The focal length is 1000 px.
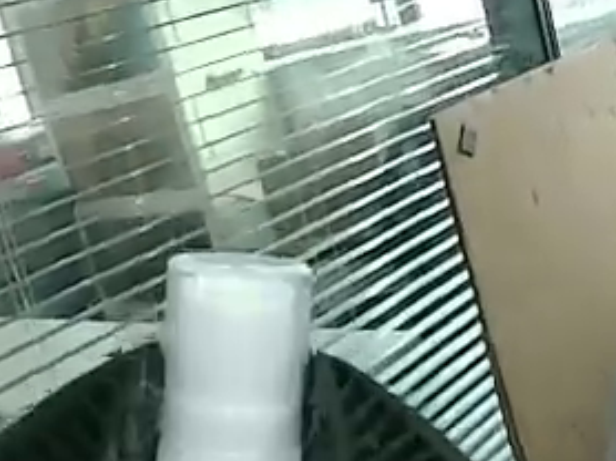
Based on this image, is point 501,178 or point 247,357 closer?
point 247,357

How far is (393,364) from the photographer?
101.1 centimetres

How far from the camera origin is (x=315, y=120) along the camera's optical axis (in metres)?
0.943

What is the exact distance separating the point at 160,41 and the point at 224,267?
0.711 metres

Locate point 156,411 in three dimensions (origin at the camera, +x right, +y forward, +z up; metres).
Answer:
(-0.019, 0.128, -0.023)

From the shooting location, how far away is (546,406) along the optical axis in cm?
116.3

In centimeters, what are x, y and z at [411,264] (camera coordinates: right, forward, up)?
(10.6, 103.3, -3.5)

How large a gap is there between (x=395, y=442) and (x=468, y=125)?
3.229 feet

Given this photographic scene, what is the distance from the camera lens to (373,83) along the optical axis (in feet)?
3.279

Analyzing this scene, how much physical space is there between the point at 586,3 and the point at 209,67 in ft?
2.085

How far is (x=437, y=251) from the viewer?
3.484 feet

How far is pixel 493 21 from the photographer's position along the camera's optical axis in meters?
1.139

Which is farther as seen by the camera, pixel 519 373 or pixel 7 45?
pixel 519 373

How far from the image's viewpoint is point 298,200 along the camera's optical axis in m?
0.926

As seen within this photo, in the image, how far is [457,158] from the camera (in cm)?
106.0

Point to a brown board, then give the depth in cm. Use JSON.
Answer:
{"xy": [555, 282], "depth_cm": 118.2}

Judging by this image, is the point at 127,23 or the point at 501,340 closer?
the point at 127,23

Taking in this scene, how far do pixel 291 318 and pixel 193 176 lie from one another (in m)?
0.717
